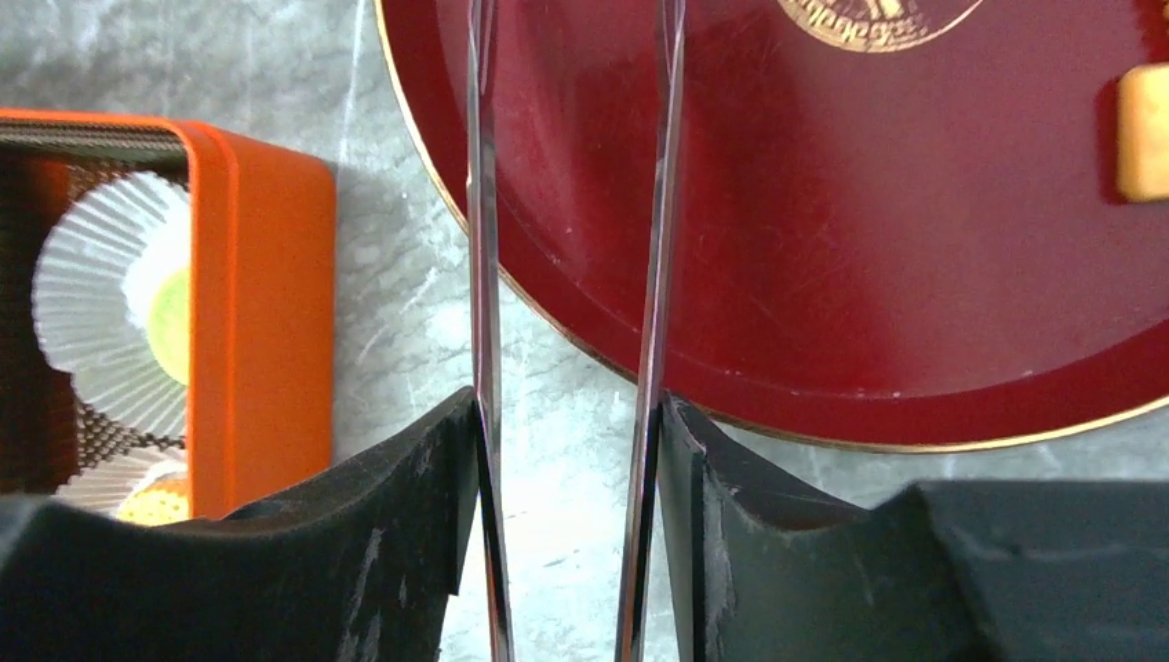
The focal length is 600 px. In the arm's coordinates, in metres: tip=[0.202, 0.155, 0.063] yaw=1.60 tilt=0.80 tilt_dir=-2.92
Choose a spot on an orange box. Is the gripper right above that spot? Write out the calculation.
Orange box: at (262, 302)
Where the gripper would land: (612, 369)
Gap right in the image ~ -0.100 m
Gap up in the image ~ 0.024 m
Image right, in the arm's axes = (cos(yaw), sin(yaw)) = (cos(1.60), sin(1.60)) = (-0.029, 1.000)
Image up, in the arm's axes = (-sin(yaw), cos(yaw)) = (-1.000, -0.029)
Move = gap right * image right + gap up * image up = -0.100 * (-0.029, 1.000) + 0.024 * (-1.000, -0.029) = (-0.021, -0.101) m
Goal = tip + move = (0.202, 0.155) + (-0.021, -0.101) = (0.181, 0.054) m
Length of the move = sqrt((-0.021)**2 + (-0.101)**2) = 0.103 m
Lined up (within 0.02 m)? 0.103 >= 0.02, so no
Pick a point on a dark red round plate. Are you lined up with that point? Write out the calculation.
Dark red round plate: at (855, 275)
Where the gripper would land: (612, 369)
Gap right in the image ~ 0.077 m
Gap up in the image ~ 0.032 m
Image right, in the arm's axes = (cos(yaw), sin(yaw)) = (cos(1.60), sin(1.60)) = (-0.029, 1.000)
Image up, in the arm's axes = (-sin(yaw), cos(yaw)) = (-1.000, -0.029)
Move = gap right * image right + gap up * image up = 0.077 * (-0.029, 1.000) + 0.032 * (-1.000, -0.029) = (-0.034, 0.076) m
Goal = tip + move = (0.202, 0.155) + (-0.034, 0.076) = (0.168, 0.231) m
Length of the move = sqrt((-0.034)**2 + 0.076**2) = 0.083 m
Lined up (within 0.02 m)? 0.083 >= 0.02, so no
